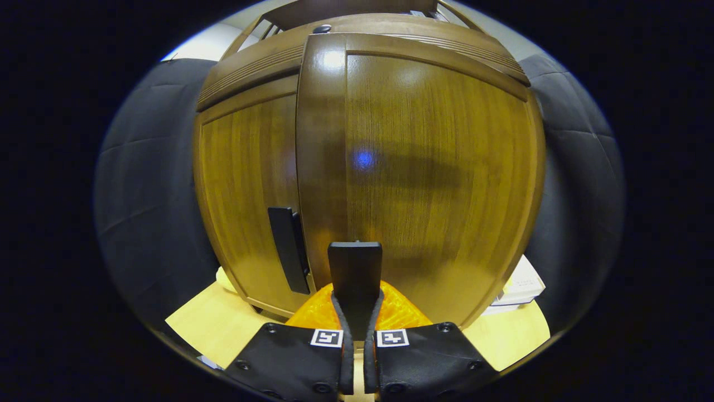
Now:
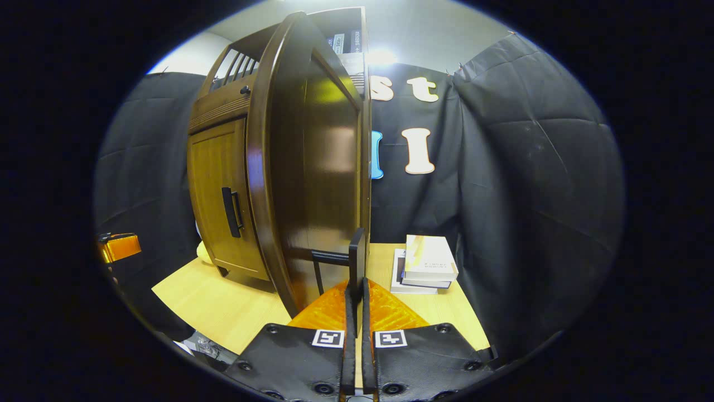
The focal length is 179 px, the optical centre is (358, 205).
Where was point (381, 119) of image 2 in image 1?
hidden
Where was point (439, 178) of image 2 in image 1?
hidden
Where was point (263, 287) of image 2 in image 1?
hidden
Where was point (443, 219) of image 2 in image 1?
hidden
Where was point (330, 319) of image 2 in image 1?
on the gripper
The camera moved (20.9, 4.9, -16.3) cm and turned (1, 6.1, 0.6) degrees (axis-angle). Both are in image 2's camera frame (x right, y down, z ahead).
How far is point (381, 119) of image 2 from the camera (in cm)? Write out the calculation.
Same point in image 1: hidden, so can't triangulate
Depth ~ 89.1 cm
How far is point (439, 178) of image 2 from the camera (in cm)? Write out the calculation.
Same point in image 1: hidden, so can't triangulate
Depth ~ 92.9 cm
